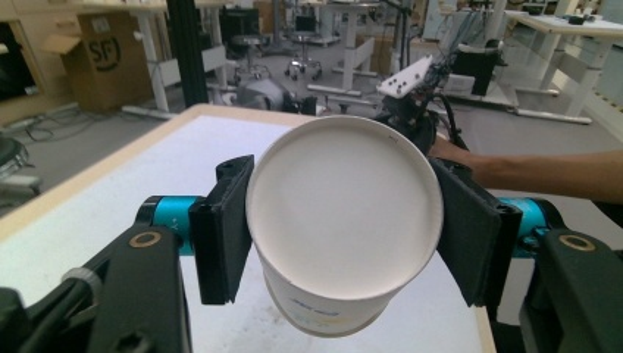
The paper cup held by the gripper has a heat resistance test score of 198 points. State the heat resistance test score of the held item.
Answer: Its heat resistance test score is 198 points.
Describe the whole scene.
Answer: A two-fingered gripper holds a white paper cup over a white tabletop with a light wood-coloured edge. A person's arm reaches in from the right, near another dark mechanical device. Behind them is a workshop or lab with more tables, stools and a cardboard box on the grey floor.
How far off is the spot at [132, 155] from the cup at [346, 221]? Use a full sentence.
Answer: A straight line from the cup at [346, 221] to the spot at [132, 155] would be 0.57 meters long.
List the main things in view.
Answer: Gripper, paper cup, tables, person's arm, mechanical device, stools, cardboard box, cables
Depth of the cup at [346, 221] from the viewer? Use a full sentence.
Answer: The cup at [346, 221] appears at a camera distance of 0.08 meters.
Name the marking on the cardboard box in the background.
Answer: Dark letters, including "SF"
